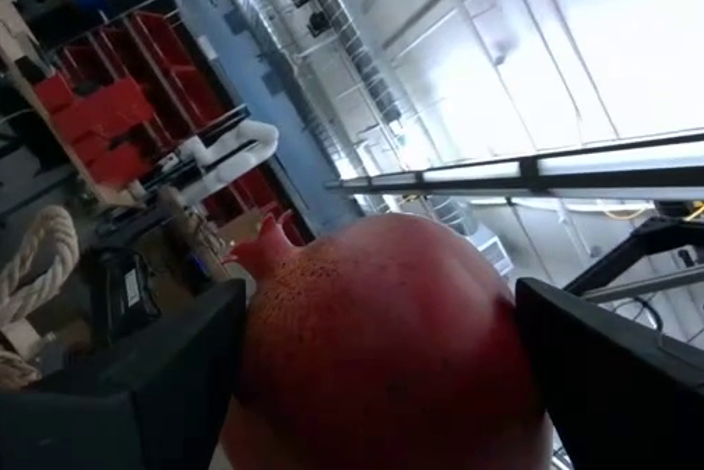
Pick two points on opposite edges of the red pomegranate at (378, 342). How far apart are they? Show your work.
True size ≈ 5.5 cm
Edge pixels: (245, 342), (518, 342)
Size in pixels = 518 - 245 = 273 px
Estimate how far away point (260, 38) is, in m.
4.24
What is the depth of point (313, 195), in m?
4.33
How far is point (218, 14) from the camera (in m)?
4.15
